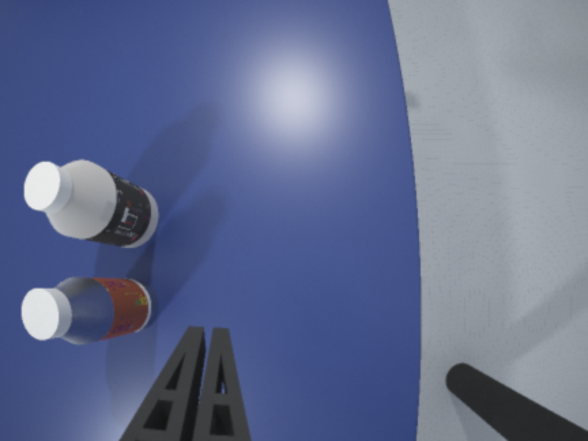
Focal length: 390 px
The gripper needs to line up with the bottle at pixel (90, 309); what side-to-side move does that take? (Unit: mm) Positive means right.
-94

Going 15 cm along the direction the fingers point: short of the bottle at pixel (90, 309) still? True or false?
False

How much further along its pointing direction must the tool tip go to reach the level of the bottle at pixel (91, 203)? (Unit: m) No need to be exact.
0.14

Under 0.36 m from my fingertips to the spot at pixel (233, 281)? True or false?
True

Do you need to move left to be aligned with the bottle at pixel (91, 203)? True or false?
True

